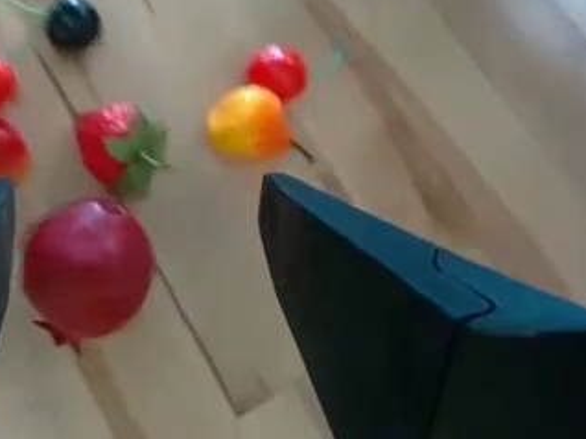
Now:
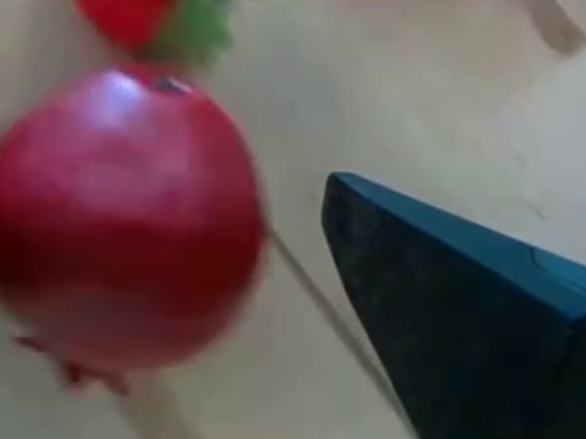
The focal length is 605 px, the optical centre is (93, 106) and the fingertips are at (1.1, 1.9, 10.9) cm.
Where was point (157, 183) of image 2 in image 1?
[105, 252]
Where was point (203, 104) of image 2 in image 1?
[129, 219]
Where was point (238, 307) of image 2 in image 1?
[137, 309]
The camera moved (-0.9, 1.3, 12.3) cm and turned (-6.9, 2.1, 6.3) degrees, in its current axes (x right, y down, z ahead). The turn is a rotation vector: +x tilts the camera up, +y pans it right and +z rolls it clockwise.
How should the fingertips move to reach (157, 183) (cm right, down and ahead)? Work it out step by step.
In image 1: (105, 252)
Lens distortion: small
With the camera's turn undone = (105, 252) rotated by (6.9, -2.1, -6.3) degrees = (94, 176)
Parallax in x = 94 - 157 = -63 px
Pixels from centre = 94 - 93 = 1 px
Depth = (focal length · move right - pixels from centre · move ahead) / parallax = (605 · (-0.9) - 1 · 12.3) / (-63) = (-544.5 - 12.3) / (-63) = -556.8 / (-63) = 8.8 cm
Right of the camera = (x - centre x) · depth / focal length = (157 - 93) · 8.8 / 605 = 0.9 cm
Down from the camera = (y - centre y) · depth / focal length = (183 - 106) · 8.8 / 605 = 1.1 cm
From the fingertips = (right, down, depth) - fingertips = (0.9, 1.1, 8.8) - (1.1, 1.9, 10.9) = (-0.2, -0.8, -2.1) cm
Between the fingers? maybe
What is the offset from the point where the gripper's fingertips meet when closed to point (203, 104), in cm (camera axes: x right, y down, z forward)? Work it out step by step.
In image 1: (129, 219)
Lens distortion: small
With the camera's turn undone = (129, 219) rotated by (6.9, -2.1, -6.3) degrees = (114, 142)
Parallax in x = 114 - 203 = -89 px
Pixels from centre = 114 - 93 = 21 px
Depth = (focal length · move right - pixels from centre · move ahead) / parallax = (605 · (-0.9) - 21 · 12.3) / (-89) = (-544.5 - 258.3) / (-89) = -802.8 / (-89) = 9.0 cm
Right of the camera = (x - centre x) · depth / focal length = (203 - 93) · 9.0 / 605 = 1.6 cm
Down from the camera = (y - centre y) · depth / focal length = (104 - 106) · 9.0 / 605 = 0.0 cm
From the fingertips = (right, down, depth) - fingertips = (1.6, 0.0, 9.0) - (1.1, 1.9, 10.9) = (0.5, -1.9, -1.9) cm
Between the fingers? no
